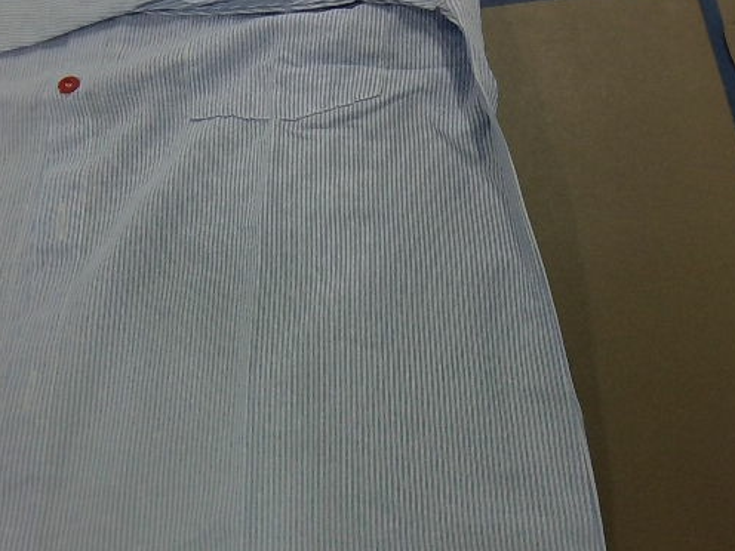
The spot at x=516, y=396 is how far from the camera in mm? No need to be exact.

319mm

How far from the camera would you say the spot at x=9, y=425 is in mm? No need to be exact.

345mm

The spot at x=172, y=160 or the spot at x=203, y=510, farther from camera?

the spot at x=172, y=160

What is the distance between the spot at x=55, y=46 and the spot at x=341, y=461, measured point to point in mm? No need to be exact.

311mm

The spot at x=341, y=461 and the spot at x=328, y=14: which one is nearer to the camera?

the spot at x=341, y=461

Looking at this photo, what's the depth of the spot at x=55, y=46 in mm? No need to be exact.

427mm

